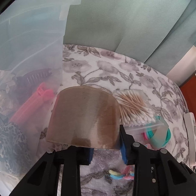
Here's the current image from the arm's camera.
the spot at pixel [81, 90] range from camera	8.7 cm.
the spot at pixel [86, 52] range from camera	26.2 cm.
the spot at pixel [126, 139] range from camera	8.5 cm.
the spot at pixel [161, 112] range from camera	19.1 cm.
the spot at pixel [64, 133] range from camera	6.8 cm.
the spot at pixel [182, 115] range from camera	20.6 cm.
